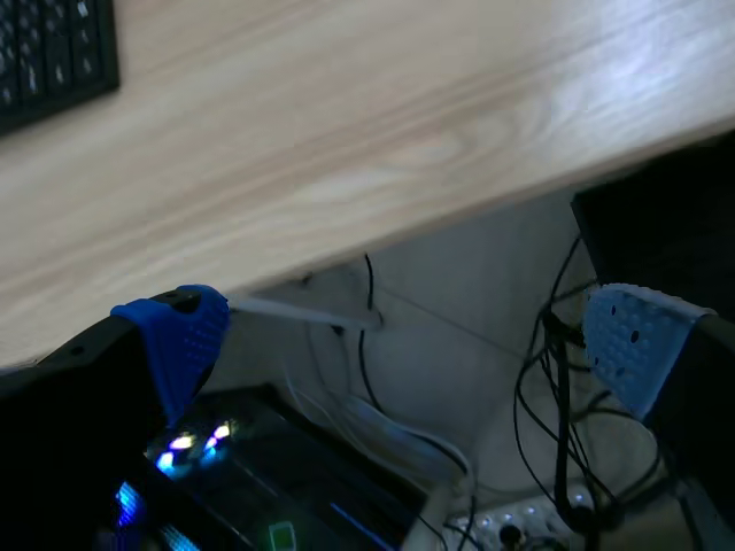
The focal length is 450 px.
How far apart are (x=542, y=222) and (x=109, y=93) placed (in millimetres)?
790

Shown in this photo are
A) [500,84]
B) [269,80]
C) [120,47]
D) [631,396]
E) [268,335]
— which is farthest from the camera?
[268,335]

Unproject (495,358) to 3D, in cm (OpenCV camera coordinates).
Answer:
(24.2, 14.5, 87.7)

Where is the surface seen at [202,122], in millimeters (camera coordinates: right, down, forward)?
(-89, -86, 237)

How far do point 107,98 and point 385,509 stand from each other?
28.64 inches

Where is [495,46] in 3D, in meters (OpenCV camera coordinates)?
(0.054, -0.104, 0.196)

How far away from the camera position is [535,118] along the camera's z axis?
0.187 metres

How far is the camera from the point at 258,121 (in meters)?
0.227

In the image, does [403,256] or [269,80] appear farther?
[403,256]

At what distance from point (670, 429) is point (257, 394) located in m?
0.944

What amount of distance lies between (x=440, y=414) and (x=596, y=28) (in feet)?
2.630

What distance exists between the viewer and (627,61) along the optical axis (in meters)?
0.179

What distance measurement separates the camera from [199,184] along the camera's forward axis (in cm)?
23.2

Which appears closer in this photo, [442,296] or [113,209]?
[113,209]

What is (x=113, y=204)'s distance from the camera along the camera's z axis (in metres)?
0.248

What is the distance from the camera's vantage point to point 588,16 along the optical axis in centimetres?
18.5

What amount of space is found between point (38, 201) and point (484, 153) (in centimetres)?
25.6

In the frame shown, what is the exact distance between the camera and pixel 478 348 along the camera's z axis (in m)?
0.890

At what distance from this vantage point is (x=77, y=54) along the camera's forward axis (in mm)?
253

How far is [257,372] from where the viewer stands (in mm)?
1026

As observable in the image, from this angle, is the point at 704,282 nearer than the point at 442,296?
Yes

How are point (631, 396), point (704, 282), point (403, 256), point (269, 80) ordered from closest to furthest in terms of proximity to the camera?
point (631, 396) → point (269, 80) → point (704, 282) → point (403, 256)

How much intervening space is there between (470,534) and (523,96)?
31.12 inches
